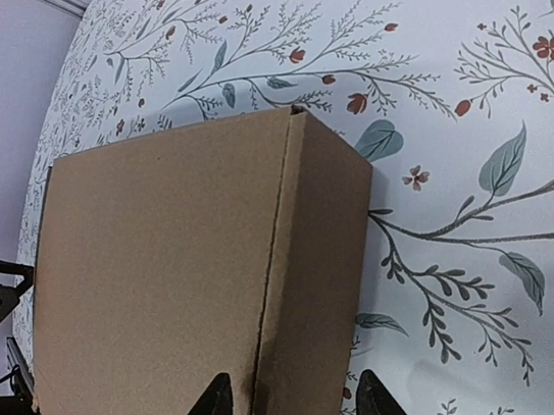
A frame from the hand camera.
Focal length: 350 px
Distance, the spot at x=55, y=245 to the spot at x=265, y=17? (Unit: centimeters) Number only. 22.3
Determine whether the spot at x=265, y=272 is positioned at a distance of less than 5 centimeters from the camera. no
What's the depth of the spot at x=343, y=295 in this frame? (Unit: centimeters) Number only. 13.2
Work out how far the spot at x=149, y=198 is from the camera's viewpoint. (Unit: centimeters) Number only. 14.8
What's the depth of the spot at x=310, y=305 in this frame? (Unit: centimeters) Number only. 11.2
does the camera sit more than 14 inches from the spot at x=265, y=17 no
